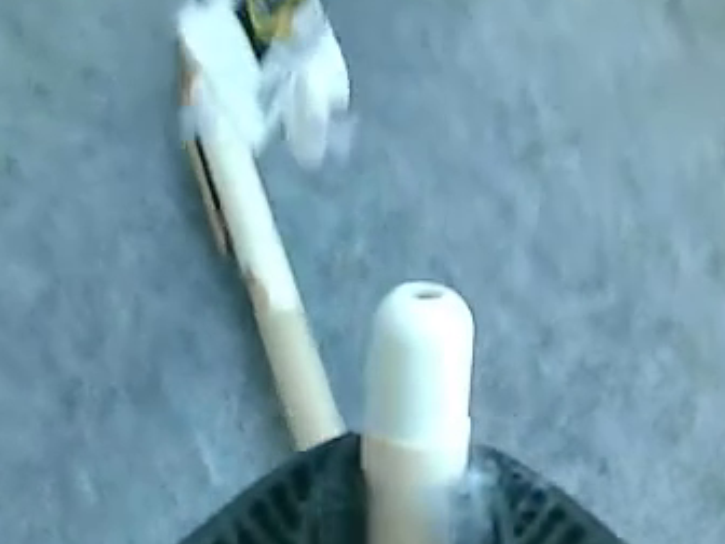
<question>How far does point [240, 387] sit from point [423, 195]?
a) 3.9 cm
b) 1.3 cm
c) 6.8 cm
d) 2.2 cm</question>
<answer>c) 6.8 cm</answer>
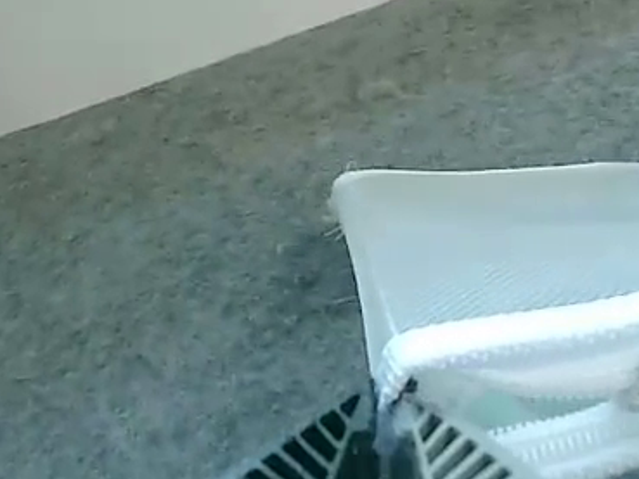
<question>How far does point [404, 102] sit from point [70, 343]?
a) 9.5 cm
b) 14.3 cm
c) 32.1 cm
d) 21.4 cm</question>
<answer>d) 21.4 cm</answer>
